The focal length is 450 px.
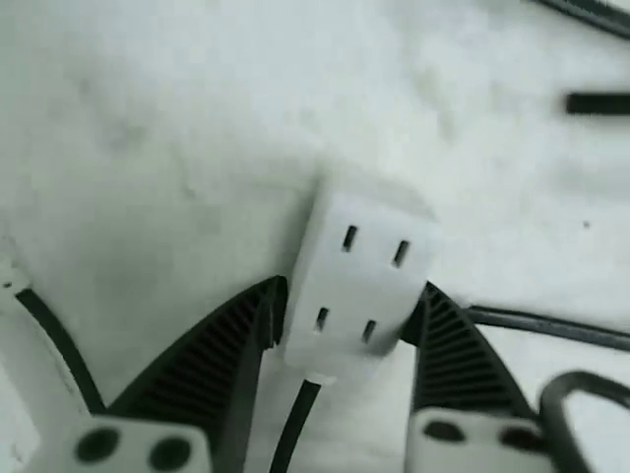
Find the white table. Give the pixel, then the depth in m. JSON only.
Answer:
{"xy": [148, 118], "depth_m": 0.118}

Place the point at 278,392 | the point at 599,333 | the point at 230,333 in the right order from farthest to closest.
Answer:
the point at 278,392, the point at 599,333, the point at 230,333

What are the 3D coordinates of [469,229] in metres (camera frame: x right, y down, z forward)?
(0.043, -0.001, 0.121)

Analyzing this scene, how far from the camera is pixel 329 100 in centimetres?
11.1

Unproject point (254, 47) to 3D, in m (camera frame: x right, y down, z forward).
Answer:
(-0.013, -0.044, 0.108)

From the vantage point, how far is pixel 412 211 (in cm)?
10.8

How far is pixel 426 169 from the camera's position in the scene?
116 mm

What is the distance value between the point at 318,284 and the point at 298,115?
0.043m

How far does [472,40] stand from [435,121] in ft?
0.063

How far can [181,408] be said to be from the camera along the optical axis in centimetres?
8.3

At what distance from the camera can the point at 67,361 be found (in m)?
0.154

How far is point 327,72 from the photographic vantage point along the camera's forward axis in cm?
10.9

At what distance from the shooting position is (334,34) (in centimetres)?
10.5

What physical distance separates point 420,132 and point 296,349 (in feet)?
0.218

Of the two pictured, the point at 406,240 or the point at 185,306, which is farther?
the point at 185,306

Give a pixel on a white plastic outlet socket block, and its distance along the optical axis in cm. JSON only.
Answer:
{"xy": [358, 262], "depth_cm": 11.2}

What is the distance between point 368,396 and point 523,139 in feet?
0.310

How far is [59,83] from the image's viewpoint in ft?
0.384

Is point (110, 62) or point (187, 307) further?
point (187, 307)
